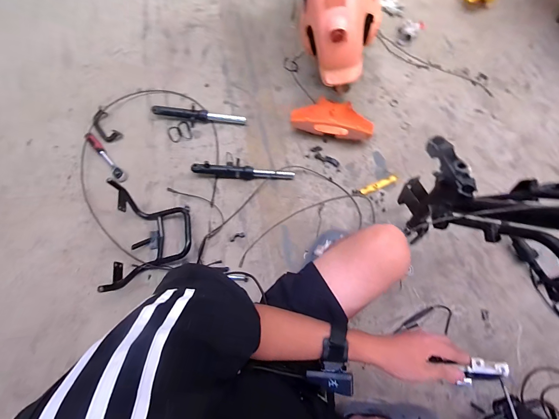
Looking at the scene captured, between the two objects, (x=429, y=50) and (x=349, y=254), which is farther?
(x=429, y=50)

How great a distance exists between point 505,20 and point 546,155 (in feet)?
2.35

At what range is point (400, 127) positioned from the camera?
111.8 cm

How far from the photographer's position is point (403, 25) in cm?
127.3

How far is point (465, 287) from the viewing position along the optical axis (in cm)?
92.5

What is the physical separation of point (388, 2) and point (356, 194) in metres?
0.99

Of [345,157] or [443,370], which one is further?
[345,157]

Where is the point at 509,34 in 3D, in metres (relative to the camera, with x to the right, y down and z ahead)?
(1.061, -0.805, 1.330)

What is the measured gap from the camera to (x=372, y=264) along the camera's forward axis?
46.2 cm

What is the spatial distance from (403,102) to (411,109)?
0.04 metres

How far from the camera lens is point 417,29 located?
127.6 cm

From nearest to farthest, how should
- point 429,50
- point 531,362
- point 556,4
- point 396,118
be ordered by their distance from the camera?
point 531,362
point 396,118
point 429,50
point 556,4

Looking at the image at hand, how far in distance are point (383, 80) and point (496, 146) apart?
50.1 cm

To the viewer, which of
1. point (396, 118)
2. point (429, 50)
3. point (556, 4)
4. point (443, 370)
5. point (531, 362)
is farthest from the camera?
point (556, 4)

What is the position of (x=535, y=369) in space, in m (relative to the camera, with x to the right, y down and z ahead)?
(0.760, 0.476, 0.858)

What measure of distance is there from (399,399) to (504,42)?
154.0 cm

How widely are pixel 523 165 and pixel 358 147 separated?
0.63 meters

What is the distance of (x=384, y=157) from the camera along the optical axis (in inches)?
42.88

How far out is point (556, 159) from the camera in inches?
43.67

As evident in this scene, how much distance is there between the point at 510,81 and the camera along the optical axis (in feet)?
4.03

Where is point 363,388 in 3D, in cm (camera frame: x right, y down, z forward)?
(23.3, 50.1, 80.7)

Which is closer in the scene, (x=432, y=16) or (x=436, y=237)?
(x=436, y=237)

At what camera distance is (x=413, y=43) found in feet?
4.13
